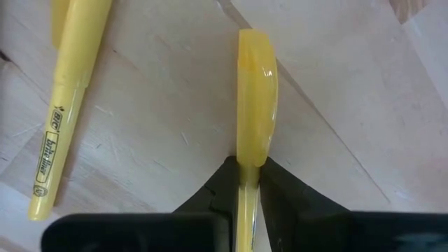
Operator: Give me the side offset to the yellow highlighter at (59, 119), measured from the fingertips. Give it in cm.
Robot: Approximately 6.7 centimetres to the left.
